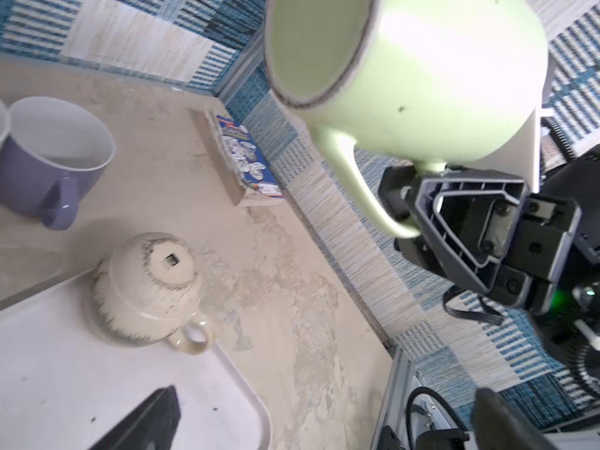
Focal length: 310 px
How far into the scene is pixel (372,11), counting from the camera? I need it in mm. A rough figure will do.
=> Approximately 79 millimeters.
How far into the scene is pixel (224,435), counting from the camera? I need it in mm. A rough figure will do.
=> Approximately 367 millimeters.
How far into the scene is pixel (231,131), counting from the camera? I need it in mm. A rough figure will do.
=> Approximately 659 millimeters.
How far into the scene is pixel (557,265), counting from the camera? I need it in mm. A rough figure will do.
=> Approximately 162 millimeters.
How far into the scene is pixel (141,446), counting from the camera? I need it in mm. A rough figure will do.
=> Approximately 82 millimeters.
